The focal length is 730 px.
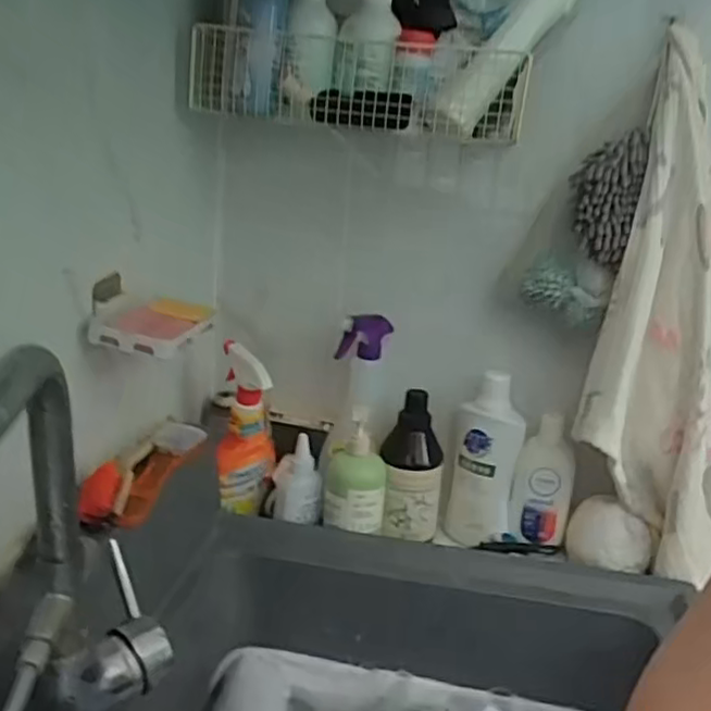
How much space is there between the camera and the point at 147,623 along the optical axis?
1.650ft

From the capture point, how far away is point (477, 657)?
33.46 inches

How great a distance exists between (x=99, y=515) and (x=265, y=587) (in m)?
0.288

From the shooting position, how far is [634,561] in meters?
0.884

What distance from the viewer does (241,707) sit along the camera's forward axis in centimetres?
78.2

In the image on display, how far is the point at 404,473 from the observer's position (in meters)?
0.922

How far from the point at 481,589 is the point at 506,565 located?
0.145ft

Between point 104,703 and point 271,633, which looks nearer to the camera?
point 104,703

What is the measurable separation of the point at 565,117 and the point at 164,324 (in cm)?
61.5

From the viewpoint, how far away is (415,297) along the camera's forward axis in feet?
3.620

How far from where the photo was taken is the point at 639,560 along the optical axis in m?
0.881

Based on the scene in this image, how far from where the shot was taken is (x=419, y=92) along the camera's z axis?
2.663 ft

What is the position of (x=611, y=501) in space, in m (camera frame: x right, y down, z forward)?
(0.322, 0.184, 0.917)

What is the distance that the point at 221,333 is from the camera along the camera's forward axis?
991 millimetres

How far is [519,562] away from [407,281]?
0.444 metres

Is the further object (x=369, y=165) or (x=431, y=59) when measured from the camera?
(x=369, y=165)

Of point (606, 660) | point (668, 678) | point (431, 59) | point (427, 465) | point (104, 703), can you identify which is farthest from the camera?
point (427, 465)

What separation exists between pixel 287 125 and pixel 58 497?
0.493 meters

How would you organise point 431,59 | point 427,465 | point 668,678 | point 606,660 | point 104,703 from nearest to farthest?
1. point 668,678
2. point 104,703
3. point 431,59
4. point 606,660
5. point 427,465

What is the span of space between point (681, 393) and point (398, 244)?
0.425 metres

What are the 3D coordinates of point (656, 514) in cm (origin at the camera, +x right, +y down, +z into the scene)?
(36.6, 19.4, 88.8)

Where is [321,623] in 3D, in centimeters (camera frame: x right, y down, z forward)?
(-4.1, 31.7, 86.4)

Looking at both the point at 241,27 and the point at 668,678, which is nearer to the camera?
the point at 668,678
